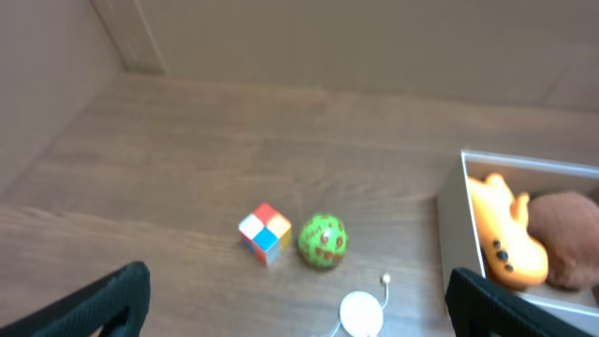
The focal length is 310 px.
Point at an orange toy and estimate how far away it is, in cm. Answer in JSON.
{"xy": [515, 252], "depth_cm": 36.1}
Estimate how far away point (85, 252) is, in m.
0.433
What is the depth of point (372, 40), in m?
0.559
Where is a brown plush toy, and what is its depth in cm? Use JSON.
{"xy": [562, 212], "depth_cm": 37.1}
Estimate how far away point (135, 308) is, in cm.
8.7
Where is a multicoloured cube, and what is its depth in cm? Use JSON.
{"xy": [265, 228], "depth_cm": 39.7}
